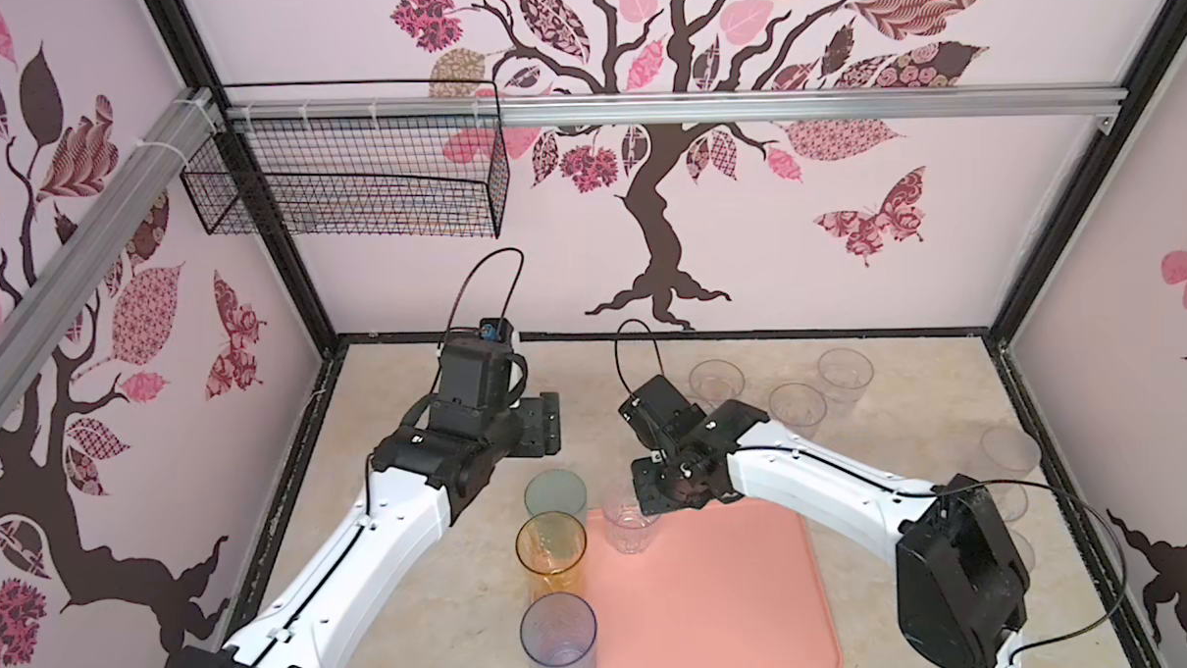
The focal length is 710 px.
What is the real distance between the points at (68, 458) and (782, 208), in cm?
95.1
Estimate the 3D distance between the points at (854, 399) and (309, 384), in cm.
90.8
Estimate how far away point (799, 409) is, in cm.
110.0
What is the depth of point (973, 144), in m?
1.031
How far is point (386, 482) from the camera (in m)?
0.552
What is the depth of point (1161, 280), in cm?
90.8
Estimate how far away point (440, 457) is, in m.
0.575
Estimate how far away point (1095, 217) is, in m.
1.047
